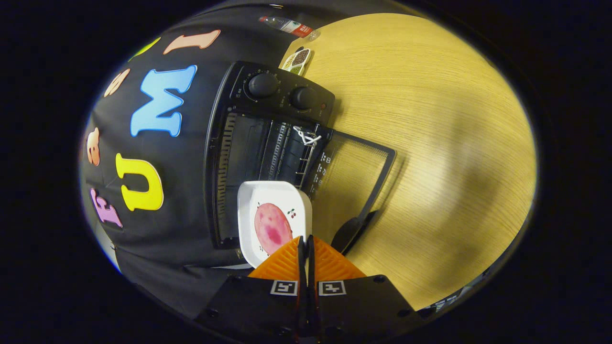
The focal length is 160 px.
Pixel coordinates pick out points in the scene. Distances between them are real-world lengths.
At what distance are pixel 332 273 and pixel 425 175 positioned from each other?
15.8 cm

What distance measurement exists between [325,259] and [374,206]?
0.130 m

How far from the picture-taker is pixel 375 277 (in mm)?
63

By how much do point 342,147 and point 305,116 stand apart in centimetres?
7.8

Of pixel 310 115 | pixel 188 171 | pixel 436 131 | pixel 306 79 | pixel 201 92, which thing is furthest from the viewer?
pixel 188 171

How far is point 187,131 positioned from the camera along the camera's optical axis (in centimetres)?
47.2

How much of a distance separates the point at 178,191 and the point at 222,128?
0.657 m

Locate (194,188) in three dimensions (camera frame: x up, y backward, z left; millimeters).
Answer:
(-54, -586, 538)

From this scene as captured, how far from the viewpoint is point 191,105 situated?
0.430 m

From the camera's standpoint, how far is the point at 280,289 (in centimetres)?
5.7

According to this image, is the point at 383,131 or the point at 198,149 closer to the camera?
the point at 383,131

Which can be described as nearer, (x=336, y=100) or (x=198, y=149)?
(x=336, y=100)

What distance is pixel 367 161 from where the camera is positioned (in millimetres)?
209

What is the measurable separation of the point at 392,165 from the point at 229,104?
0.642 feet

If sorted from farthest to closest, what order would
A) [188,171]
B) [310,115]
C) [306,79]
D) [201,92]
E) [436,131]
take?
[188,171] > [201,92] > [310,115] > [306,79] > [436,131]

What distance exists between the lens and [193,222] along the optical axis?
638 mm

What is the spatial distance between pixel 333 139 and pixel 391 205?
0.133 m

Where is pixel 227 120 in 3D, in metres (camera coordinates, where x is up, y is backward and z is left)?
(0.081, -0.160, 0.100)

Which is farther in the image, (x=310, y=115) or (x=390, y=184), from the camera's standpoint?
(x=310, y=115)

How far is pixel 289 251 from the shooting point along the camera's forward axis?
4.43 inches

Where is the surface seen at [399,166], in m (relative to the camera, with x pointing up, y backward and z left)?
(0.017, -0.177, -0.114)

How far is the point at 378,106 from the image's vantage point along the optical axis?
0.636 feet

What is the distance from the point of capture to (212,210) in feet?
0.665
